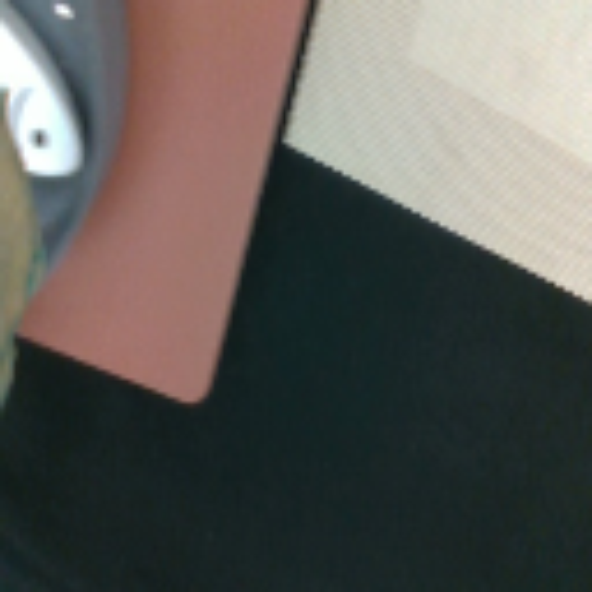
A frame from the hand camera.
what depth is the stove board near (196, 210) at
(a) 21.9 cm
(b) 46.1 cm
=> a
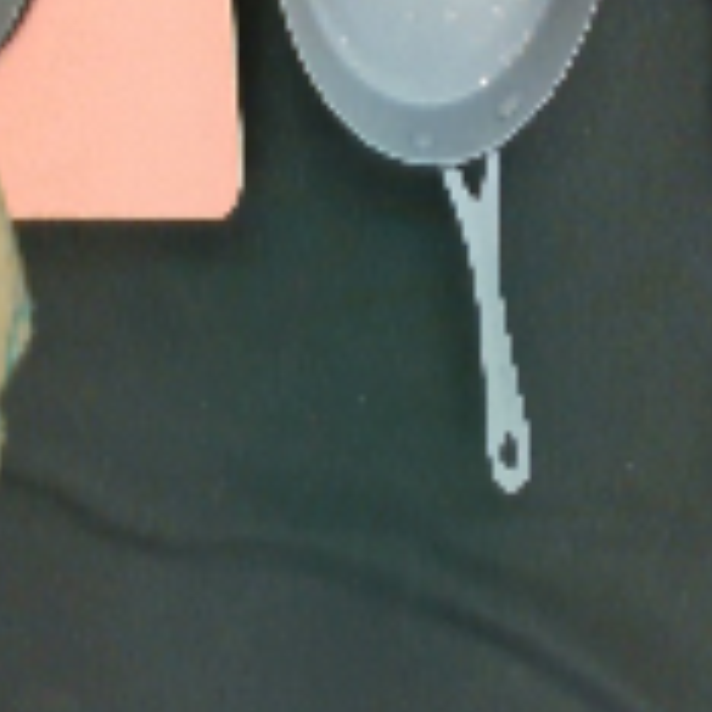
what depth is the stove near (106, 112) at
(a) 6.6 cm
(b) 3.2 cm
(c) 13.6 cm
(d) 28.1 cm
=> d
